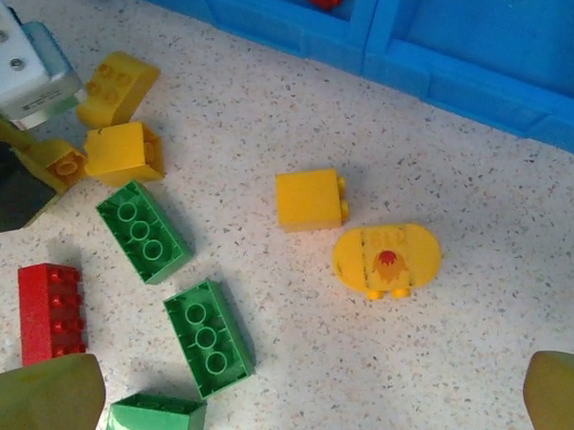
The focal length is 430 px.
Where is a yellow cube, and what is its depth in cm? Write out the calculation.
Position in the image: (310, 200)
Edge pixels: (277, 203), (343, 197)
Size in pixels = sqrt((343 - 277)^2 + (203 - 197)^2) = 66 px
True size ≈ 4.0 cm
Distance = focal length * true size / size in pixels = 430 * 4.0 / 66 = 26.1 cm
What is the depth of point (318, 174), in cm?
26.3
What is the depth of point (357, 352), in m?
0.27
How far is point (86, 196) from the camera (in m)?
0.31
